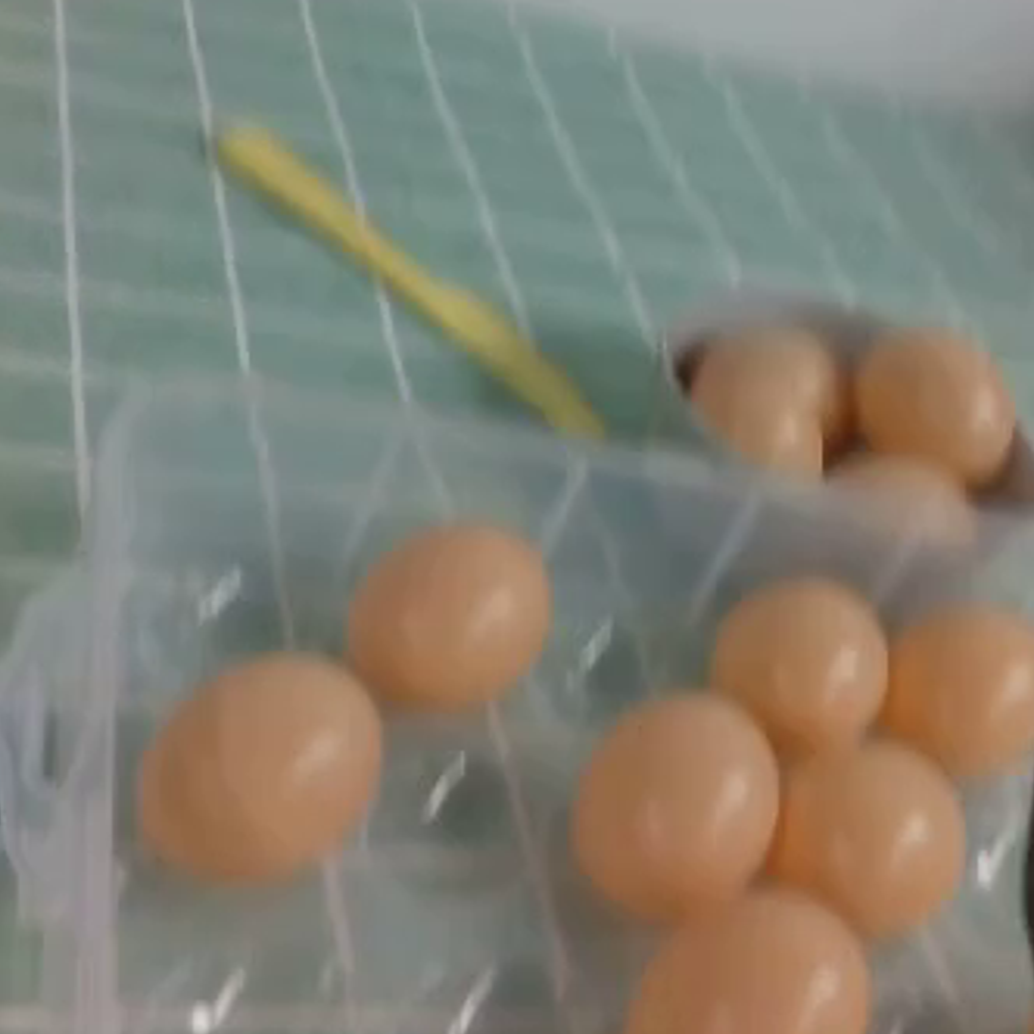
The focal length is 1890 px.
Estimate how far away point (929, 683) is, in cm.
43.8
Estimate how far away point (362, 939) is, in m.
0.361
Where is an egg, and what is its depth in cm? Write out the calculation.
Pixel: (260, 773)
Edges: (141, 767), (378, 767)
Size in pixels = 378 - 141 = 237 px
Physical size ≈ 4.5 cm
Depth = focal length × physical size / size in pixels = 1890 × 4.5 / 237 = 35.9 cm
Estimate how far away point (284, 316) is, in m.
0.518
